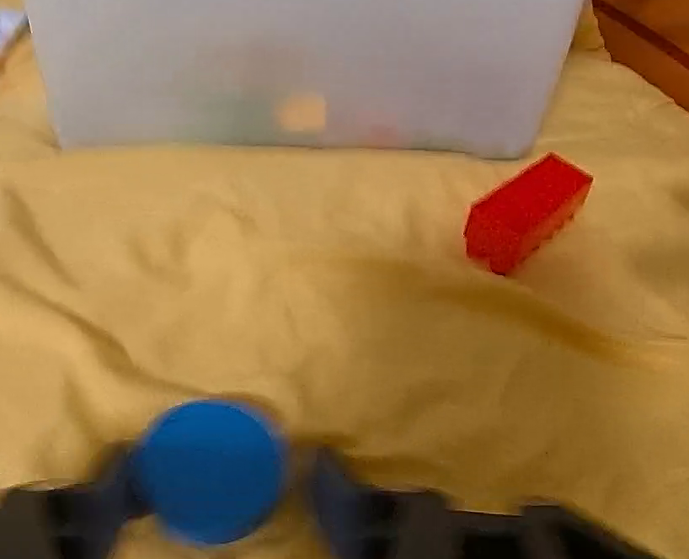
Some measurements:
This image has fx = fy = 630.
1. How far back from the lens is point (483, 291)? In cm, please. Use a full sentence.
The z-distance from the camera to point (483, 291) is 22.0 centimetres.
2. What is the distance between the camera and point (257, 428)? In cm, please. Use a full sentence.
The distance from the camera to point (257, 428) is 14.8 centimetres.
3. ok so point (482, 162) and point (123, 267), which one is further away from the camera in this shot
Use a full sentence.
Of the two, point (482, 162) and point (123, 267), the farther is point (482, 162).
